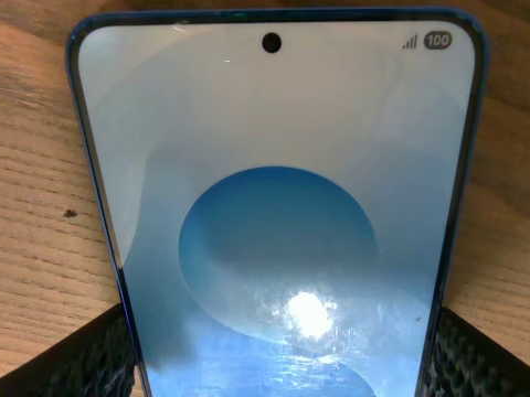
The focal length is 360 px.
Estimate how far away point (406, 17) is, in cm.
5.8
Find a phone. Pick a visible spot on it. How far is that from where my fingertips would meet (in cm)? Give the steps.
Where the fingertips would meet: pixel (281, 325), depth ≈ 9.5 cm
Phone: pixel (278, 120), depth ≈ 6.6 cm
Forward = object depth − fingertip depth = 6.6 − 9.5 = -2.9 cm
Right of the fingertips ≈ 0.0 cm
Down from the fingertips ≈ -4.8 cm
Total distance = √(forward² + right² + down²) = √((-2.9)² + 0.0² + (-4.8)²) = 5.6 cm
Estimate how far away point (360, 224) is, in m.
0.074
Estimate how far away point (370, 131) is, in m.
0.066
